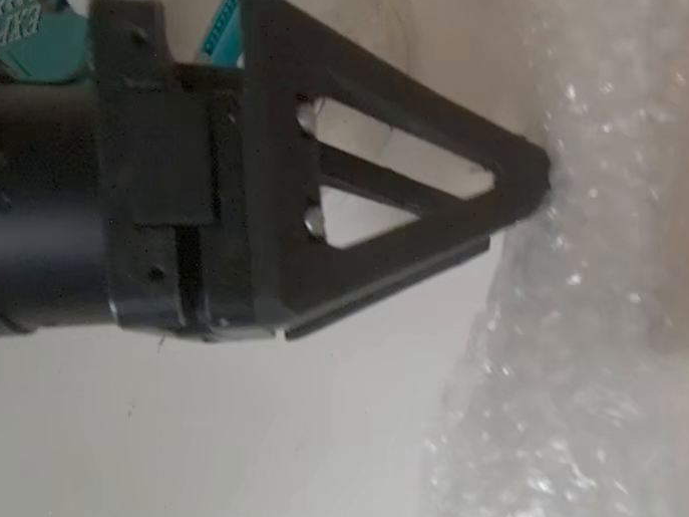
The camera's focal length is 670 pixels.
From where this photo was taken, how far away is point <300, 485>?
About 31.2 cm.
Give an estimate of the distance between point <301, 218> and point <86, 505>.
About 31.6 cm.
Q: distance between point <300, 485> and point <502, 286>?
About 17.0 cm.
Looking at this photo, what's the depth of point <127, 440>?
About 40.8 cm.
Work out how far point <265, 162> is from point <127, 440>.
About 28.8 cm.
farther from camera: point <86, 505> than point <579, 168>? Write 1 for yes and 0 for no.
1
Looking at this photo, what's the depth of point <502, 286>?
About 18.1 cm.
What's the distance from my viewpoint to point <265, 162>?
About 16.1 cm.
